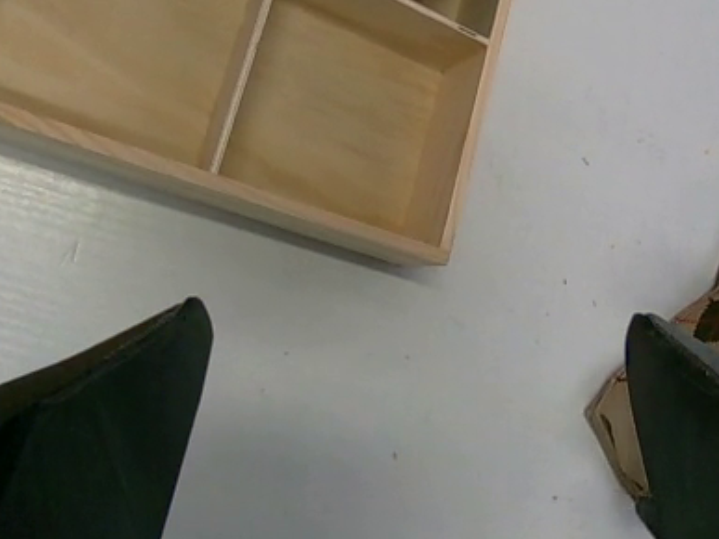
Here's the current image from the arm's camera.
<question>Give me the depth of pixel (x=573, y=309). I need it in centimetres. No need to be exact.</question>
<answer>Roughly 43 centimetres.</answer>
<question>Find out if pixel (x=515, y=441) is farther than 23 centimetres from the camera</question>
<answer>yep</answer>
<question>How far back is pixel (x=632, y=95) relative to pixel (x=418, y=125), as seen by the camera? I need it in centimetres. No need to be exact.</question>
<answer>Approximately 6 centimetres.</answer>
